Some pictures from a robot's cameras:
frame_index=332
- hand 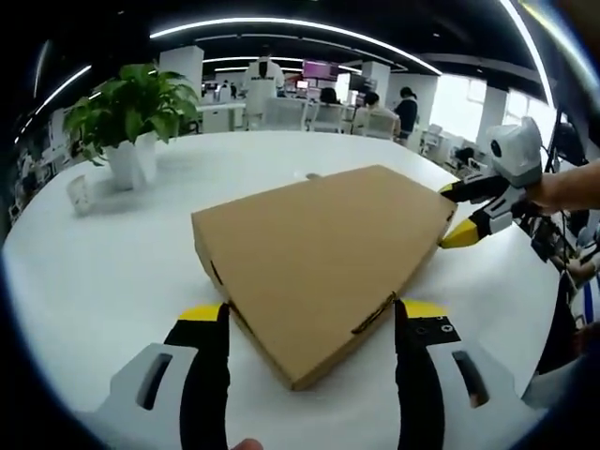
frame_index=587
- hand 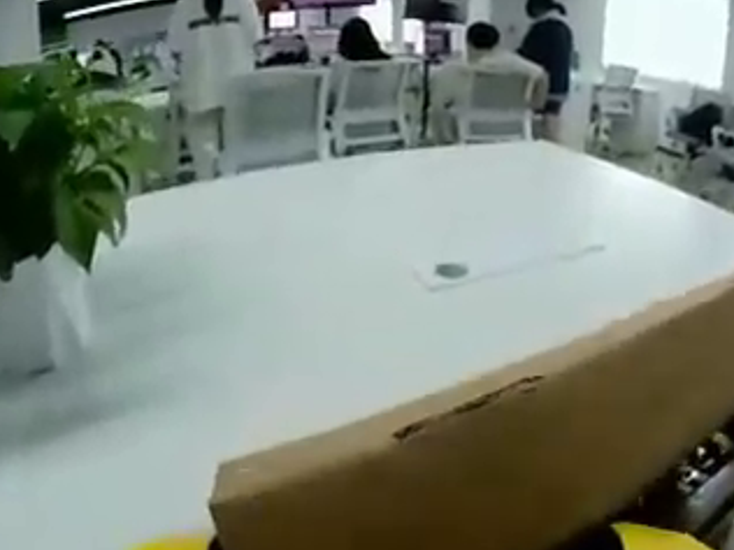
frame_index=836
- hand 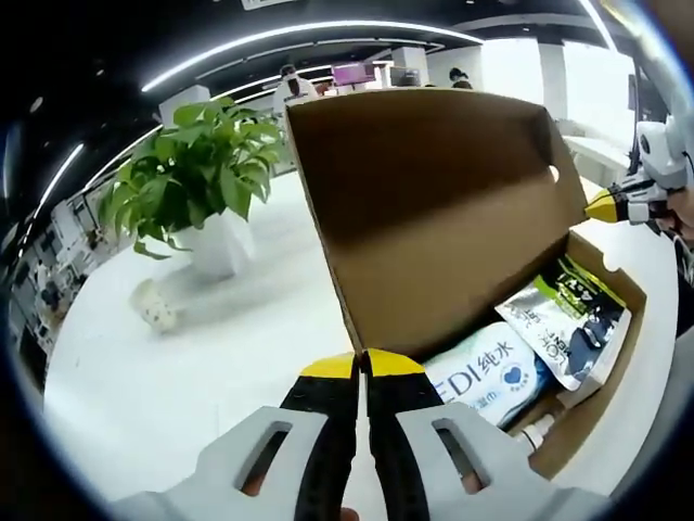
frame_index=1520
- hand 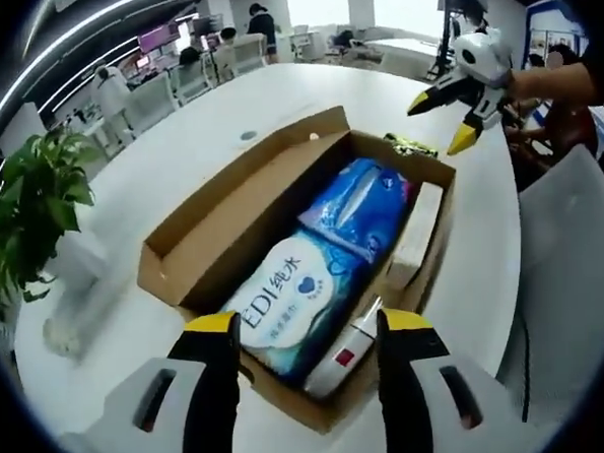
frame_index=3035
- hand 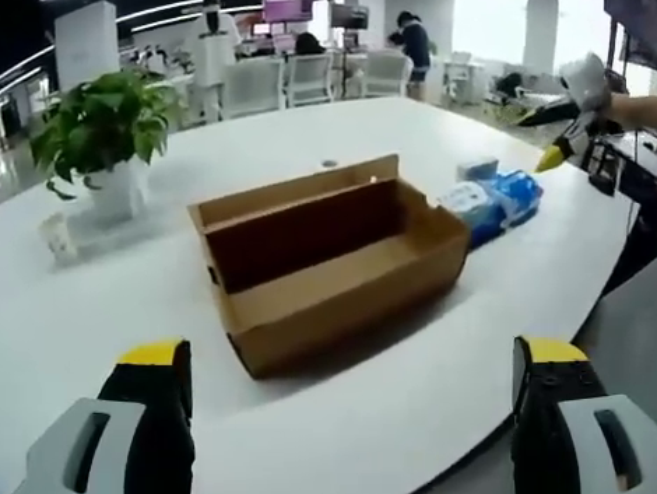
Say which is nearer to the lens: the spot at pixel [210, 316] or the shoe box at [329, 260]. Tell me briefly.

Should be the spot at pixel [210, 316].

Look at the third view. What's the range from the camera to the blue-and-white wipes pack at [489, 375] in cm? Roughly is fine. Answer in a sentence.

Its depth is about 13 cm.

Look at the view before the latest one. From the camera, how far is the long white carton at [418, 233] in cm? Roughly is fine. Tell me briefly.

Close to 19 cm.

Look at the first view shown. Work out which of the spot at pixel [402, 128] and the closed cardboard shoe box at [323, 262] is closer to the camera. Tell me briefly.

The closed cardboard shoe box at [323, 262], it seems.

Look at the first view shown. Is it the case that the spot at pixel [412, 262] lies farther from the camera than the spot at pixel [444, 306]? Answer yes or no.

no

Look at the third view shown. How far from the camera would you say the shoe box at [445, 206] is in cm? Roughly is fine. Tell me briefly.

Roughly 20 cm.

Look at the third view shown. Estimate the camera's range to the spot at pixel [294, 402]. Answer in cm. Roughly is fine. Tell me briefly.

Roughly 6 cm.

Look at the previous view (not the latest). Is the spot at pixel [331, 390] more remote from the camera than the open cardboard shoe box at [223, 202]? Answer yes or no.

no

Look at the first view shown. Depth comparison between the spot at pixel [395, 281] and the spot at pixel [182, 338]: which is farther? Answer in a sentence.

It's the spot at pixel [395, 281].

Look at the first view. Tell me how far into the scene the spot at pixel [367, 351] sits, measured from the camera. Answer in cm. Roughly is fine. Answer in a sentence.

The spot at pixel [367, 351] sits about 15 cm away.

